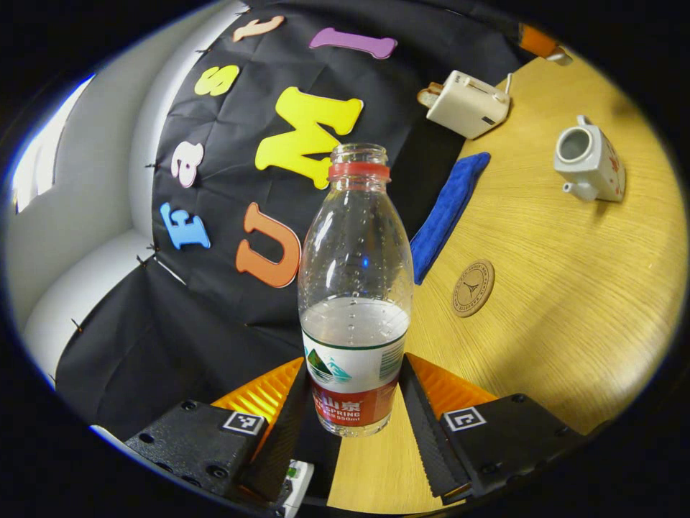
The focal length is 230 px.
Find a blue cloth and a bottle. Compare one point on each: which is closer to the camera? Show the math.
Blue cloth: pixel (430, 239), depth ≈ 53.9 cm
Bottle: pixel (356, 260), depth ≈ 9.5 cm
Compare the depths: 9.5 < 53.9
Closer: bottle
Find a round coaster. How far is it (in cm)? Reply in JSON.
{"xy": [477, 278], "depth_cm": 32.0}
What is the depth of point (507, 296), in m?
0.24
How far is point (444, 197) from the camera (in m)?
0.54
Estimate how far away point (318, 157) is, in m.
0.58
